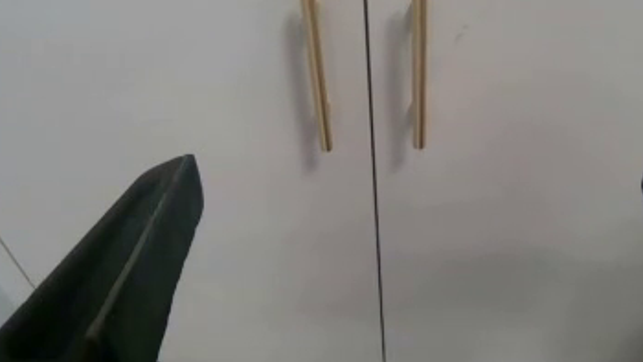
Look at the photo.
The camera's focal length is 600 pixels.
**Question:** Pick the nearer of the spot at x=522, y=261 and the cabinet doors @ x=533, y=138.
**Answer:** cabinet doors @ x=533, y=138

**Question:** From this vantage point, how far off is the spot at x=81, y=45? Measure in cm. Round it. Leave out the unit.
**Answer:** 51

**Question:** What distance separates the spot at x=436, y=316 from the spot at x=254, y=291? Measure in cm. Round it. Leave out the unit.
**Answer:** 24

